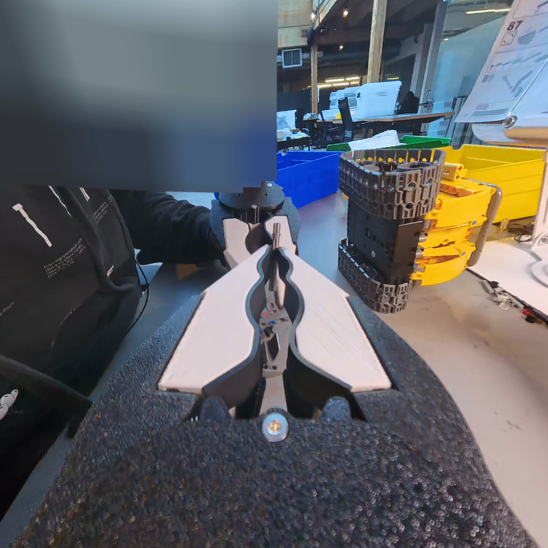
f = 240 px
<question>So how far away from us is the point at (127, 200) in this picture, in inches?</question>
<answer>approx. 14in</answer>
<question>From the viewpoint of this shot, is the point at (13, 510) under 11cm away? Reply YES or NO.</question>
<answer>NO</answer>
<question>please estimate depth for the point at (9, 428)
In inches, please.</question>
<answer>approx. 6in</answer>
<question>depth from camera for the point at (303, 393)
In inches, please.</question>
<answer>approx. 3in</answer>
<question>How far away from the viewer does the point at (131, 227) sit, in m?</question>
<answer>approx. 0.36m</answer>
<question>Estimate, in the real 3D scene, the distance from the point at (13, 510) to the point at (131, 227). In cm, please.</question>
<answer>approx. 30cm</answer>
